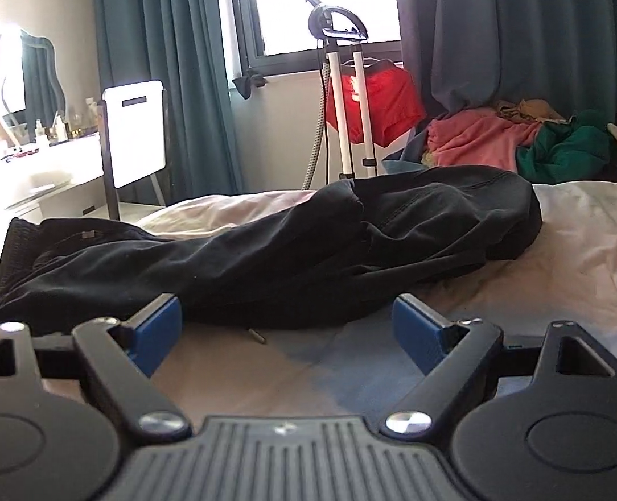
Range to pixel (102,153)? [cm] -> 137.1
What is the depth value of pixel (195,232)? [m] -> 0.710
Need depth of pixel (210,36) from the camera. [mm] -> 1812
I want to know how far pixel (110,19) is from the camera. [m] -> 1.863
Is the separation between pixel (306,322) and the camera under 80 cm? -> Yep
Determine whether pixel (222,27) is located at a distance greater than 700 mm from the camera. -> Yep
